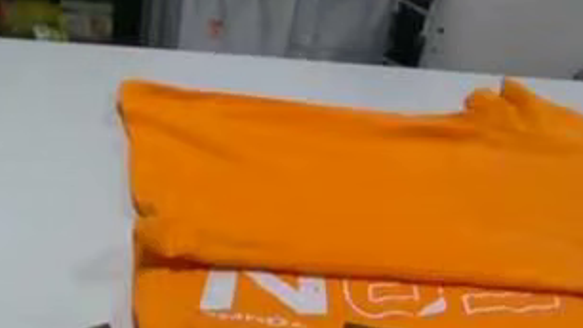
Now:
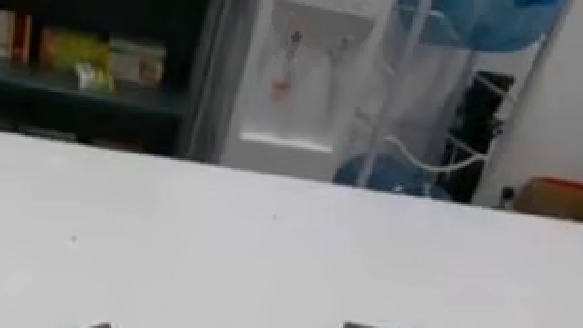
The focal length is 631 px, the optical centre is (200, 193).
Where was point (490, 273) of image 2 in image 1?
[319, 94]
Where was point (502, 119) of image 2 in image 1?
[425, 35]
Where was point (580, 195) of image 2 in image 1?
hidden
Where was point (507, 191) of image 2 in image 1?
hidden
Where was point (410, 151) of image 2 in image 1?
hidden
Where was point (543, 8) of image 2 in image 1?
out of view
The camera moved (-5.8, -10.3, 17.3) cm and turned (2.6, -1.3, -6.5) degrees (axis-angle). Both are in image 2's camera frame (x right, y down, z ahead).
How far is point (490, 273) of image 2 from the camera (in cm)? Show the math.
In image 1: (319, 94)
Lens distortion: small
Corrected for the turn = (319, 94) rotated by (-2.6, 1.3, 6.5) degrees = (342, 138)
Shift in x = 342 - 490 = -148 px
Pixels from centre = 342 - 200 = 142 px
Depth = (focal length * move right - pixels from centre * move ahead) / shift = (631 * (-5.8) - 142 * 17.3) / (-148) = (-3659.8 - 2456.6) / (-148) = -6116.4 / (-148) = 41.3 cm
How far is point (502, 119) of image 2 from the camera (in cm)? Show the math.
In image 1: (425, 35)
Lens distortion: small
Corrected for the turn = (425, 35) rotated by (-2.6, 1.3, 6.5) degrees = (454, 91)
Shift in x = 454 - 502 = -48 px
Pixels from centre = 454 - 200 = 254 px
Depth = (focal length * move right - pixels from centre * move ahead) / shift = (631 * (-5.8) - 254 * 17.3) / (-48) = (-3659.8 - 4394.2) / (-48) = -8054 / (-48) = 167.8 cm
